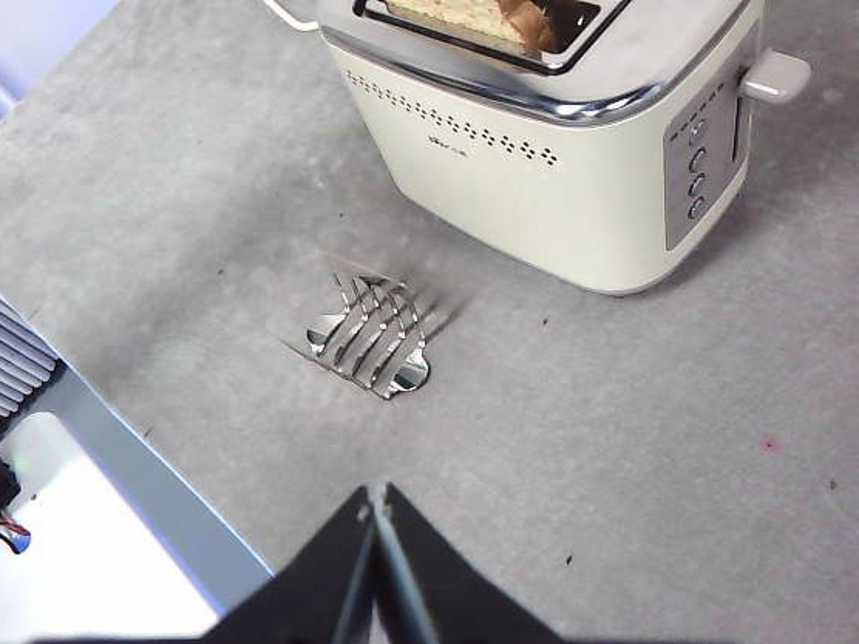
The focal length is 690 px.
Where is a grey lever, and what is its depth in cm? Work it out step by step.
Pixel: (777, 76)
Opposite edges: (751, 69), (803, 88)
Size in the image = √((803 − 751)² + (88 − 69)²) = 55 px
True size ≈ 2.7 cm
Depth = focal length × true size / size in the image = 690 × 2.7 / 55 = 33.9 cm
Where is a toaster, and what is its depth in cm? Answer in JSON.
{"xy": [589, 155], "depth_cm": 34.7}
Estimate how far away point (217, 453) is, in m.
0.53
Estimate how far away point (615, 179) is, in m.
0.36
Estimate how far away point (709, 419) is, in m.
0.42
